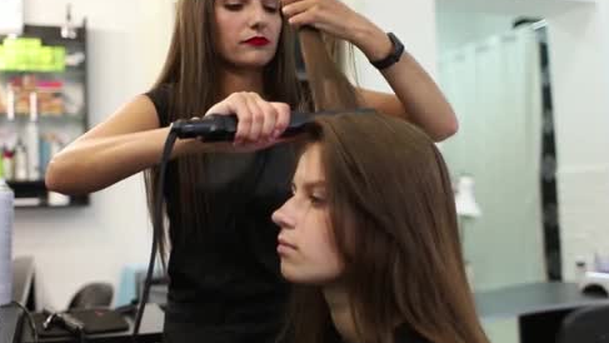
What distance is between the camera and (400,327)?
0.83m

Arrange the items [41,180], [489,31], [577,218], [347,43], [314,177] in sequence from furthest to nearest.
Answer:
[489,31] → [577,218] → [41,180] → [347,43] → [314,177]

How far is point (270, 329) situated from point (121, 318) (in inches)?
22.7

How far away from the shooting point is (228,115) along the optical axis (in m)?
0.68

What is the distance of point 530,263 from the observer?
4.10 m

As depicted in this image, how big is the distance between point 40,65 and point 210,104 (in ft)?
5.97

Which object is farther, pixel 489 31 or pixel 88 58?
pixel 489 31

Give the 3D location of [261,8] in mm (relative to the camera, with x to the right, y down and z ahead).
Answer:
(-63, -242, 985)

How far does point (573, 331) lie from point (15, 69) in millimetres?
2121

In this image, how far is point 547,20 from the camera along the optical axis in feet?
12.8

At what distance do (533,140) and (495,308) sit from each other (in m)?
1.75

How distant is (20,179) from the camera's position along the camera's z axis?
8.22ft

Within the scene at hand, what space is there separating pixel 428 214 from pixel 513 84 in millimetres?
3427

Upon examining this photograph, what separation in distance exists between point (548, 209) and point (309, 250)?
352 centimetres

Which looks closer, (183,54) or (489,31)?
(183,54)

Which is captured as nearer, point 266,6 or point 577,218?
point 266,6

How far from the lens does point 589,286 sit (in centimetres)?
281

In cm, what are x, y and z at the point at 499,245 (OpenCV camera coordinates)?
(118, 45, 411)

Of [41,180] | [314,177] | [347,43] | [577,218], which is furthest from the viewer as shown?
[577,218]

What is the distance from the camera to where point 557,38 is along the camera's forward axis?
3.83 m

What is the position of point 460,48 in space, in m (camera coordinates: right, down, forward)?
(1.08, -0.85, 4.65)

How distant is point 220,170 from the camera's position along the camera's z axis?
1011mm

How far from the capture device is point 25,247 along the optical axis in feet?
8.36
